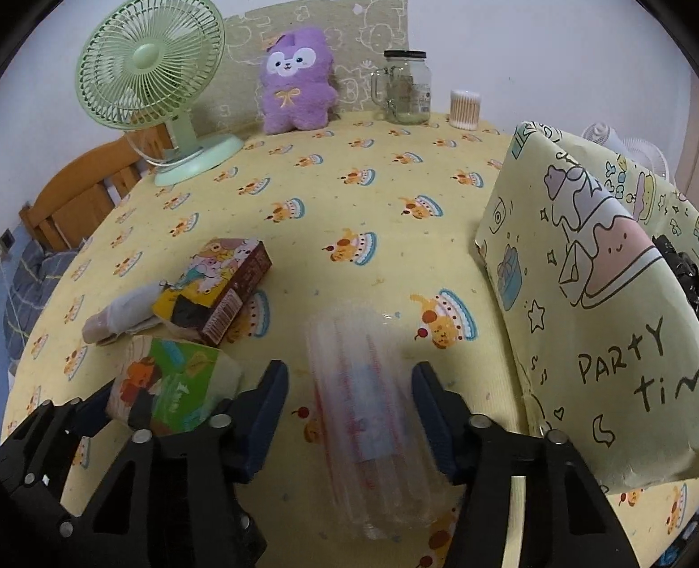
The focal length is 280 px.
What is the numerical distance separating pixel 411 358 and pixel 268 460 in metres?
0.086

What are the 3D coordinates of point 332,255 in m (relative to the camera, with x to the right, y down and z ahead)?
(-0.012, -0.020, 0.191)

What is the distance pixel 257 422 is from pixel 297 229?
0.545 feet

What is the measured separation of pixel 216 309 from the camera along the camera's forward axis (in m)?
0.139

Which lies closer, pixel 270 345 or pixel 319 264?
pixel 270 345

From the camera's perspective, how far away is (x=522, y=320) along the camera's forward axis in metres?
0.109

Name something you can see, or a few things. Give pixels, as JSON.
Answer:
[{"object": "clear bubble-wrap roll", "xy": [369, 421]}]

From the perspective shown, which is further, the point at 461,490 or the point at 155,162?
the point at 155,162

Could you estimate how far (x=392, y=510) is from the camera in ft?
0.271

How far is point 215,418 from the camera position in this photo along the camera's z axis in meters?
0.073

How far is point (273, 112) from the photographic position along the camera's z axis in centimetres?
40.4

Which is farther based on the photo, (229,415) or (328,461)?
(328,461)

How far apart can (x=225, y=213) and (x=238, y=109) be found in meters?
0.404

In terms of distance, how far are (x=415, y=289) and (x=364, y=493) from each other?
0.117m

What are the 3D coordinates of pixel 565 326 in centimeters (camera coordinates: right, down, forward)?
(7.8, 1.4, 7.6)

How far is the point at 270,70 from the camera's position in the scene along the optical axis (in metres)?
0.367

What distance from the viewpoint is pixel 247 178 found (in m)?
0.304

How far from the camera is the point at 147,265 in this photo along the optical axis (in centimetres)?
21.0
